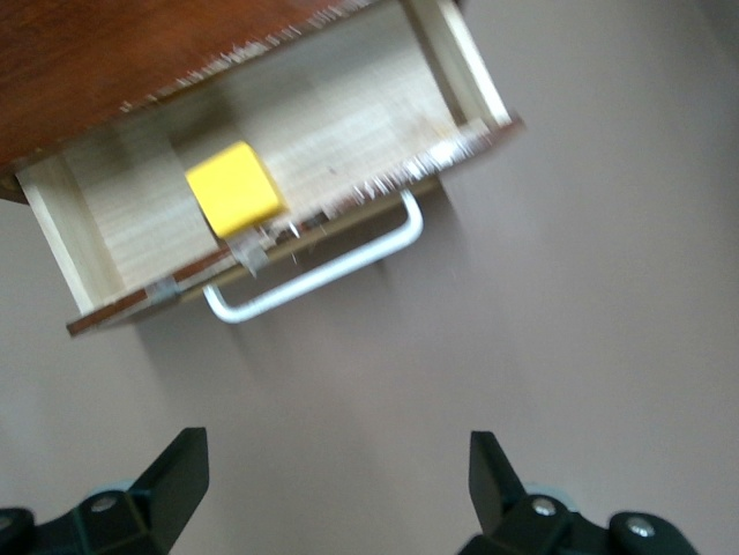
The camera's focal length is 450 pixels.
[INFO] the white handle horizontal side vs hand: right
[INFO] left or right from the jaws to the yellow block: left
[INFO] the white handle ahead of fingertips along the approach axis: 167 mm
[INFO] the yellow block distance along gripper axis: 152 mm
